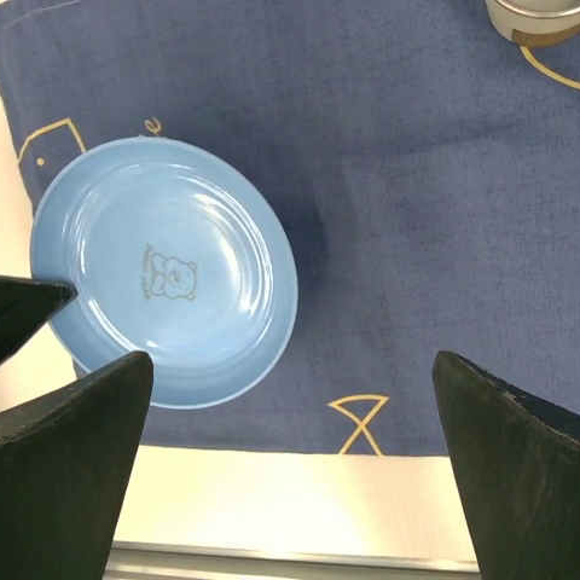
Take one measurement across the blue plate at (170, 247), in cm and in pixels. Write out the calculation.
Real size ≈ 19.8 cm
Edges: (39, 207), (289, 334)
Size in pixels = √((289 - 39)² + (334 - 207)²) = 280 px
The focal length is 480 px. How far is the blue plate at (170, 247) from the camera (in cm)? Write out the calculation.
Depth = focal length × real size / size in pixels = 480 × 19.8 / 280 = 33.9 cm
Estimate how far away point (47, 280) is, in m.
0.351
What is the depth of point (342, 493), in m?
0.407
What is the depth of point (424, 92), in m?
0.311
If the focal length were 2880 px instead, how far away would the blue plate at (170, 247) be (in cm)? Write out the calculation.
Depth = focal length × real size / size in pixels = 2880 × 19.8 / 280 = 203.7 cm
